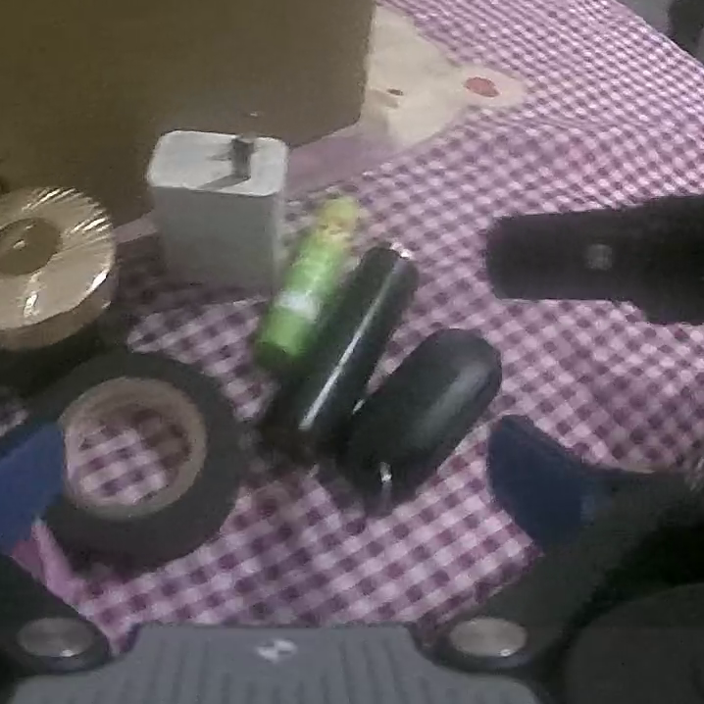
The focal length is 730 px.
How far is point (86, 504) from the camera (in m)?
0.20
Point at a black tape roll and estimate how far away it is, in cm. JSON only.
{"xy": [147, 452], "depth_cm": 22.5}
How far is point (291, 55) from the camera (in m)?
0.28
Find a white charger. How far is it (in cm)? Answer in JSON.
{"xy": [220, 203], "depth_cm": 23.8}
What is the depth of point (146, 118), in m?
0.26
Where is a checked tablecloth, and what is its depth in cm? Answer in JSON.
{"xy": [608, 135], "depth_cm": 31.3}
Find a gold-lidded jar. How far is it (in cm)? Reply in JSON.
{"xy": [28, 265], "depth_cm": 21.9}
